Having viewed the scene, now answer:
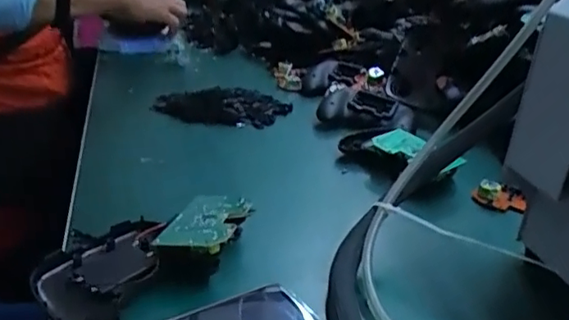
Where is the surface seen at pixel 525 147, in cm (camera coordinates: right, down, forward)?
(18.4, -1.0, 44.5)

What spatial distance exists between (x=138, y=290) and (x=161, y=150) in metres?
0.461

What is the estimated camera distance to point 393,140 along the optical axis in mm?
641

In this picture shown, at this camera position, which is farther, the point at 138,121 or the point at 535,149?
the point at 138,121

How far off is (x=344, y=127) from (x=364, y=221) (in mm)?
273

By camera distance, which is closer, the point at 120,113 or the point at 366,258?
the point at 366,258

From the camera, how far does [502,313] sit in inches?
20.22

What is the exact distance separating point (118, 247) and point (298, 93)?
0.454 metres

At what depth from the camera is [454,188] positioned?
0.615m

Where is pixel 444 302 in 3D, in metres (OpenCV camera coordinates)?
(0.140, 0.125, 0.508)

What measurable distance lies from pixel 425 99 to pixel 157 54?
0.537m

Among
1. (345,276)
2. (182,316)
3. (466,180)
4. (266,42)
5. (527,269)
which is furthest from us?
(266,42)

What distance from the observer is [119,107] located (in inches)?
35.42

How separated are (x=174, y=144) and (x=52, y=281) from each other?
0.431 metres

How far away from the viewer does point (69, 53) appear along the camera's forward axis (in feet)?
3.716

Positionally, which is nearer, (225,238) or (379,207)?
(225,238)

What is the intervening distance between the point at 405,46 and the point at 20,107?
0.661 metres

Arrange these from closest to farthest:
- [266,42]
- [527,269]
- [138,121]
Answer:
[527,269]
[138,121]
[266,42]

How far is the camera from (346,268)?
17.65 inches

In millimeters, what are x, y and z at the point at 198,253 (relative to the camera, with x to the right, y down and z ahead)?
(-65, 70, 434)

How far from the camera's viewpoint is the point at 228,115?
2.407ft

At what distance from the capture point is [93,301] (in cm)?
39.9

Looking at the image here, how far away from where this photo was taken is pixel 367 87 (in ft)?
2.710
